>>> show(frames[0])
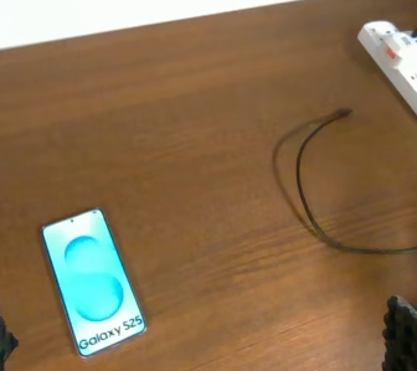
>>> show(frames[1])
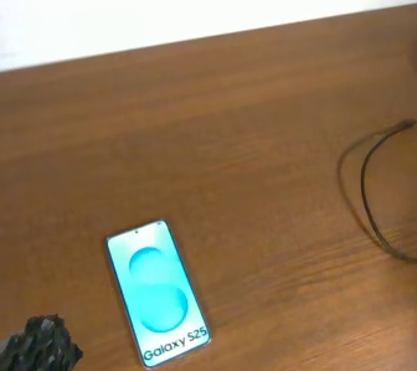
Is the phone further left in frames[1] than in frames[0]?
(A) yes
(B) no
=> B
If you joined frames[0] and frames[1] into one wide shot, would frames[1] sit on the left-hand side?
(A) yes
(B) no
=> A
